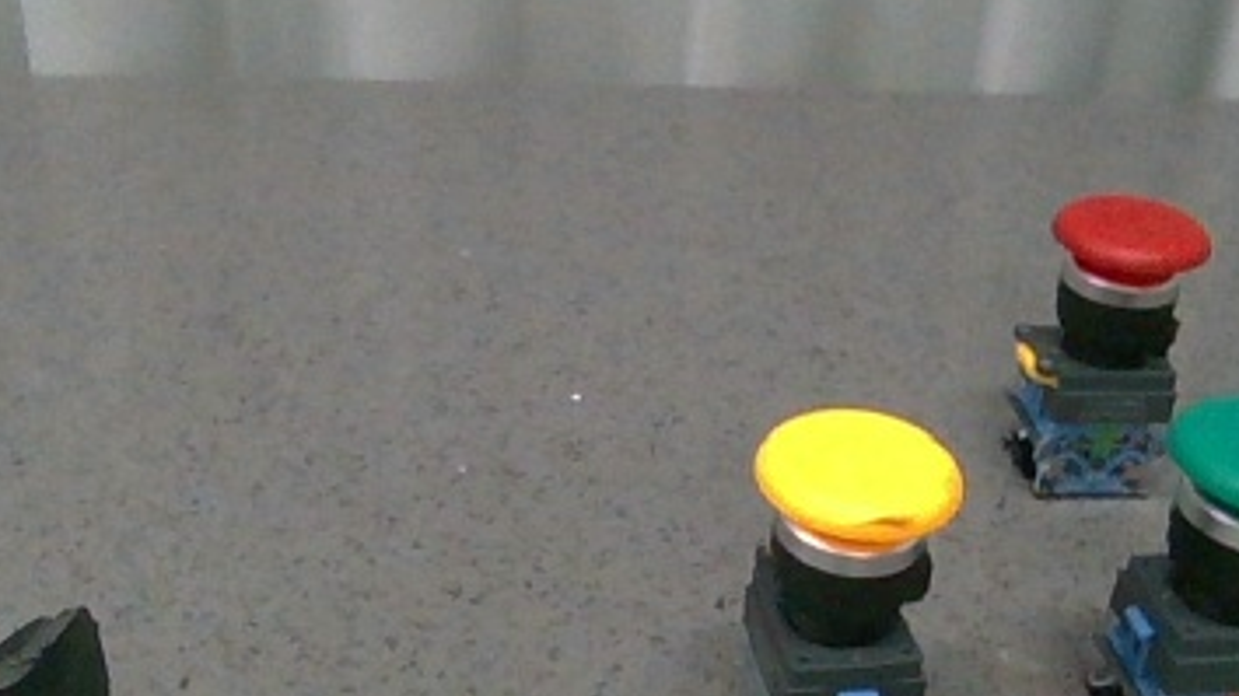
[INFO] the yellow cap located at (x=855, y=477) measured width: 38 mm
